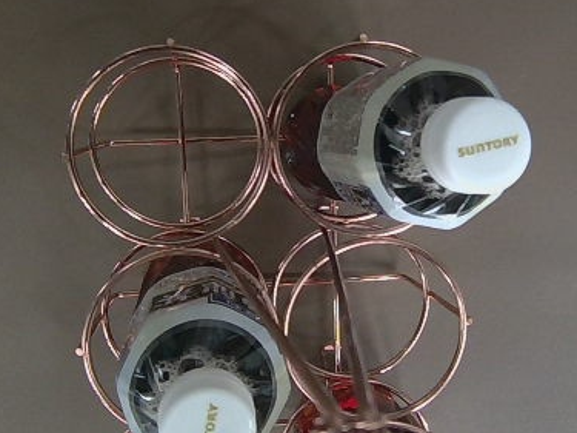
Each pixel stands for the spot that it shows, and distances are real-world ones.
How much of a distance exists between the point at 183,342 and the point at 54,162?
204 millimetres

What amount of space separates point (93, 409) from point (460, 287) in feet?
0.793

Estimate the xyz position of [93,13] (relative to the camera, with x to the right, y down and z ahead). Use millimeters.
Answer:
(-112, -117, 415)

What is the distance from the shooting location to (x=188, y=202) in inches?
17.02

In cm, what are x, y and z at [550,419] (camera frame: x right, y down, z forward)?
(17.0, 13.2, 46.0)

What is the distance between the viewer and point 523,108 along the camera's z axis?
43.0 cm

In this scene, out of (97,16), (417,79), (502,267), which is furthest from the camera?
(502,267)

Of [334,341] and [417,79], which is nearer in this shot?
[417,79]

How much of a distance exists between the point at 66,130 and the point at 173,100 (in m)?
0.065

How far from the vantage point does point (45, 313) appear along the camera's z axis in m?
0.440

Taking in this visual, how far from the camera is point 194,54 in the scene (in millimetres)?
407

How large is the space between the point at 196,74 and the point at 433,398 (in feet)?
0.792

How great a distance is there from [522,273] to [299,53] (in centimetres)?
19.4

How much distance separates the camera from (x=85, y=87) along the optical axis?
1.379 ft

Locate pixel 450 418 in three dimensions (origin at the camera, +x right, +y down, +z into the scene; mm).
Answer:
(104, 130, 458)

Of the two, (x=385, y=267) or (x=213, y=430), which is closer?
(x=213, y=430)

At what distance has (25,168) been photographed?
0.428m

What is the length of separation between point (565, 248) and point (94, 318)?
0.963ft

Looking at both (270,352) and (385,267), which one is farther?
(385,267)

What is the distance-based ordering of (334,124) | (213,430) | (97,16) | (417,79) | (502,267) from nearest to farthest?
(213,430) → (417,79) → (334,124) → (97,16) → (502,267)

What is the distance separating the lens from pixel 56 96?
42.2 cm

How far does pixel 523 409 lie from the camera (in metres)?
0.458

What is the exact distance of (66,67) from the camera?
42.0cm
